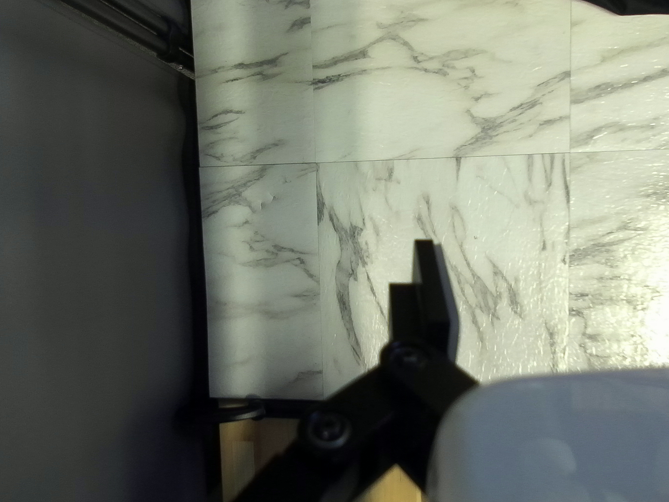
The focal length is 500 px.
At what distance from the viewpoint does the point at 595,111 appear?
0.568 metres

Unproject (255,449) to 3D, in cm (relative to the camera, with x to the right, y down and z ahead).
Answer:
(-10.7, 27.2, 69.1)

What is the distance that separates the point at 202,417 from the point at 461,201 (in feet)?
1.412

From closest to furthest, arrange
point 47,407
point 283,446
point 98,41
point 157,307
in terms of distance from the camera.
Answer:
point 47,407
point 98,41
point 157,307
point 283,446

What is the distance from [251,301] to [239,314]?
2.4 cm

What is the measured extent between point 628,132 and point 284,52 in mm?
426

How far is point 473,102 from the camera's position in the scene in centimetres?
59.8

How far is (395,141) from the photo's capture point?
24.43 inches

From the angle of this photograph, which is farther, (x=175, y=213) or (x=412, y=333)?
(x=175, y=213)

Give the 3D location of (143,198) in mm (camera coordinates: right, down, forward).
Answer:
(-221, -61, 602)

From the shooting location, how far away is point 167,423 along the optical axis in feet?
2.133

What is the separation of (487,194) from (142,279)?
0.421 metres

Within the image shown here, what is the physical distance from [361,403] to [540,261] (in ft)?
1.810

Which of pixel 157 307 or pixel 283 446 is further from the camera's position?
pixel 283 446

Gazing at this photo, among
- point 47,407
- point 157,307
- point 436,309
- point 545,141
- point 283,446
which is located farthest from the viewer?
point 283,446

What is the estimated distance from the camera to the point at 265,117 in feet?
2.142

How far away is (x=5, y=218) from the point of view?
0.425 meters

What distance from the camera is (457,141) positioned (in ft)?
1.983

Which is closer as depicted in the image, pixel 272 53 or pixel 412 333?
pixel 412 333

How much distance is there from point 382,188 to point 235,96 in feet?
0.732

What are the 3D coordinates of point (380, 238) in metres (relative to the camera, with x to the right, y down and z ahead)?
(0.058, -0.016, 0.632)

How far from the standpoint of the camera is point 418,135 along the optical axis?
0.614 meters

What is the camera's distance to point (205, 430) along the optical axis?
0.708m
